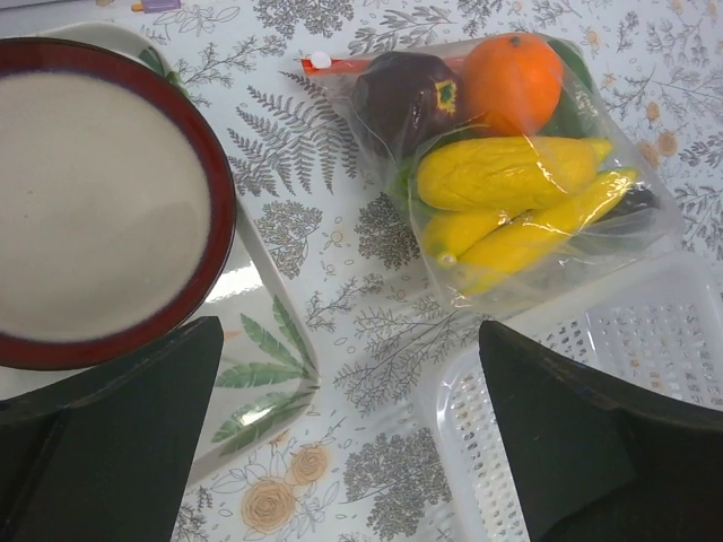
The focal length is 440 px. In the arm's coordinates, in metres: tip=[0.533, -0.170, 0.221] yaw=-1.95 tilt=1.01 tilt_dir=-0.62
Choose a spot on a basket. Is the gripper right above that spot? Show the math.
Basket: pixel (644, 324)
Going straight down, the gripper lands at: (263, 320)
Offset right in the picture ≈ 0.364 m
Offset up in the picture ≈ -0.007 m
Picture right, in the arm's axes = (cos(yaw), sin(yaw)) = (cos(-1.95), sin(-1.95)) = (-0.370, -0.929)
Picture up, in the arm's axes = (-sin(yaw), cos(yaw)) = (0.929, -0.370)
Move = offset right · picture right + offset up · picture up = 0.364 · (-0.370, -0.929) + (-0.007) · (0.929, -0.370) = (-0.141, -0.336) m
Goal = tip + move = (0.533, -0.170) + (-0.141, -0.336) = (0.392, -0.506) m
Distance to move = √((-0.141)² + (-0.336)²) = 0.364 m
Lined up (within 0.02 m)? 0.364 ≥ 0.02, so no
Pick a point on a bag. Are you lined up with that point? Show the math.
Bag: pixel (488, 136)
Going straight down, the gripper lands at: (263, 320)
Offset right in the picture ≈ 0.138 m
Offset up in the picture ≈ 0.127 m
Picture right, in the arm's axes = (cos(yaw), sin(yaw)) = (cos(-1.95), sin(-1.95)) = (-0.370, -0.929)
Picture up, in the arm's axes = (-sin(yaw), cos(yaw)) = (0.929, -0.370)
Move = offset right · picture right + offset up · picture up = 0.138 · (-0.370, -0.929) + 0.127 · (0.929, -0.370) = (0.067, -0.175) m
Goal = tip + move = (0.533, -0.170) + (0.067, -0.175) = (0.600, -0.345) m
Distance to move = √(0.067² + (-0.175)²) = 0.187 m
Lined up (within 0.02 m)? 0.187 ≥ 0.02, so no
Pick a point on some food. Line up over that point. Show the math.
Food: pixel (493, 172)
Going straight down, the gripper lands at: (263, 320)
Offset right in the picture ≈ 0.130 m
Offset up in the picture ≈ 0.096 m
Picture right, in the arm's axes = (cos(yaw), sin(yaw)) = (cos(-1.95), sin(-1.95)) = (-0.370, -0.929)
Picture up, in the arm's axes = (-sin(yaw), cos(yaw)) = (0.929, -0.370)
Move = offset right · picture right + offset up · picture up = 0.130 · (-0.370, -0.929) + 0.096 · (0.929, -0.370) = (0.041, -0.156) m
Goal = tip + move = (0.533, -0.170) + (0.041, -0.156) = (0.574, -0.326) m
Distance to move = √(0.041² + (-0.156)²) = 0.161 m
Lined up to begin with (within 0.02 m)? 0.161 ≥ 0.02, so no
